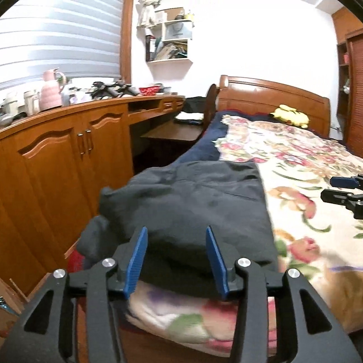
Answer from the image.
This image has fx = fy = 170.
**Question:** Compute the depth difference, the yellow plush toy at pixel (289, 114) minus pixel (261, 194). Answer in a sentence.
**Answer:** The distance from the camera to the yellow plush toy at pixel (289, 114) exceeds that to pixel (261, 194) by 1142 mm.

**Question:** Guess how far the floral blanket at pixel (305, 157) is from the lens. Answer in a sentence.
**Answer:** The floral blanket at pixel (305, 157) sits 788 mm from the camera.

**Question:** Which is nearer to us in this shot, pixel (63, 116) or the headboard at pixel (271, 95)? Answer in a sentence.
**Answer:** Between pixel (63, 116) and the headboard at pixel (271, 95), the lens is nearest to pixel (63, 116).

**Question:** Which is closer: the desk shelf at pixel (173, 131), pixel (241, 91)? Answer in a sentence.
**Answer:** Looking at the desk shelf at pixel (173, 131) and pixel (241, 91), the camera sits closer to the desk shelf at pixel (173, 131).

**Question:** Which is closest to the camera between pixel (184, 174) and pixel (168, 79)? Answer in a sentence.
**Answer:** Of pixel (184, 174) and pixel (168, 79), nearest the camera position is pixel (184, 174).

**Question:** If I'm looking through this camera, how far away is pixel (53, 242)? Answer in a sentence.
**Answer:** Pixel (53, 242) is at a depth of 567 mm.

